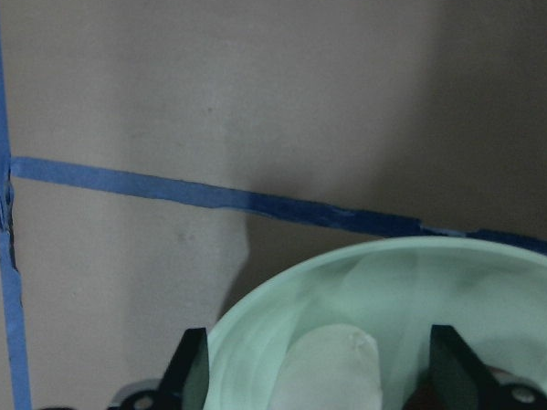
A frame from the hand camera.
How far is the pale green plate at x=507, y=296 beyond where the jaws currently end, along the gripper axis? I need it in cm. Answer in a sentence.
The gripper's remaining advance to be level with the pale green plate at x=507, y=296 is 0.7 centimeters.
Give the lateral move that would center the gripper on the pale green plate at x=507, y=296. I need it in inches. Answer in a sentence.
Laterally, the pale green plate at x=507, y=296 lies away from the gripper tips by 2.9 inches to the right.
